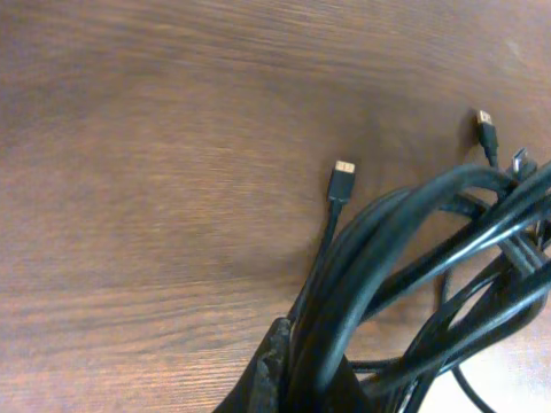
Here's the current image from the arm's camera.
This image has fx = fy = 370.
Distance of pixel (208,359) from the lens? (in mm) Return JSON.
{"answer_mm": 216}
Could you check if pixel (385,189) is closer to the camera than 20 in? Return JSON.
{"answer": true}
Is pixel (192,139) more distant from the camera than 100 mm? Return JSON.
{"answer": true}
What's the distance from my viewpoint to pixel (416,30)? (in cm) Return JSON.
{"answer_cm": 27.6}
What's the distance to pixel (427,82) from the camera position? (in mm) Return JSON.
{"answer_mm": 272}
